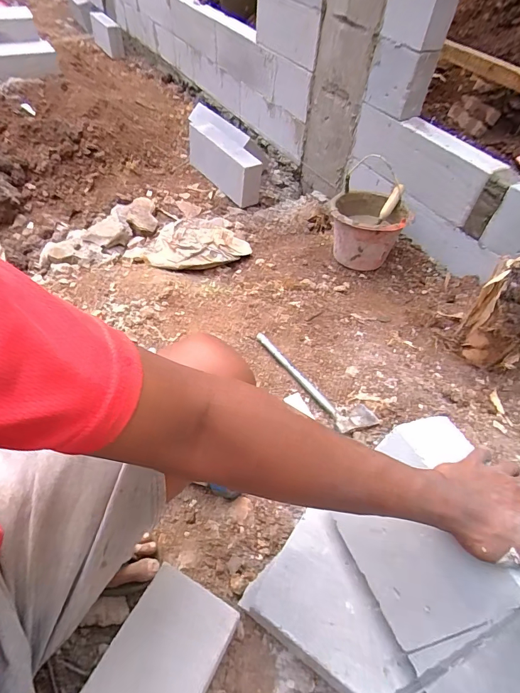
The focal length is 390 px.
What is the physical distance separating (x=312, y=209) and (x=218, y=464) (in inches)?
61.52

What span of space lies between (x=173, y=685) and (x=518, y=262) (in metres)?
0.994

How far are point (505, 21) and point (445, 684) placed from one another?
2806 mm

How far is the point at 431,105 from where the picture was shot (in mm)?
1945

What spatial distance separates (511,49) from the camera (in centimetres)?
178.1

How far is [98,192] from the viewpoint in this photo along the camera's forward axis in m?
1.657

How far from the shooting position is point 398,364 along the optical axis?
94.4 centimetres

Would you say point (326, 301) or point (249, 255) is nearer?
point (326, 301)

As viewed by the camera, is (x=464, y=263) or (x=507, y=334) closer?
(x=507, y=334)

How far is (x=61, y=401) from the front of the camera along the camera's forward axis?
198mm

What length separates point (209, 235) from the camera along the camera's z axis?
1.513m

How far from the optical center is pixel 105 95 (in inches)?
83.98

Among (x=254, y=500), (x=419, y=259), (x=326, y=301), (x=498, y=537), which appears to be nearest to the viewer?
(x=498, y=537)

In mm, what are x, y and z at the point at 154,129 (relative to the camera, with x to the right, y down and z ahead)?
(-578, -1193, 2124)

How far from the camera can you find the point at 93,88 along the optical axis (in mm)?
2100

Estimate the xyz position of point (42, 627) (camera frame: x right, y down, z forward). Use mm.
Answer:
(-217, 280, 385)

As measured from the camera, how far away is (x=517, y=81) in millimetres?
1618

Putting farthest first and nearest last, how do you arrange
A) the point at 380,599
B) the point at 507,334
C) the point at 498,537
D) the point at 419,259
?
the point at 419,259
the point at 507,334
the point at 380,599
the point at 498,537

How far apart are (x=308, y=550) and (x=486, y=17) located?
2666mm

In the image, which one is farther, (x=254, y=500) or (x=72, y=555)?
(x=254, y=500)

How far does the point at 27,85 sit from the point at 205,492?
203.0 centimetres

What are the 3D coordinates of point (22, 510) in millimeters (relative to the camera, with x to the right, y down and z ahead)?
(-228, 157, 372)

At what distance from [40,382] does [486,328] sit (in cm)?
99.0
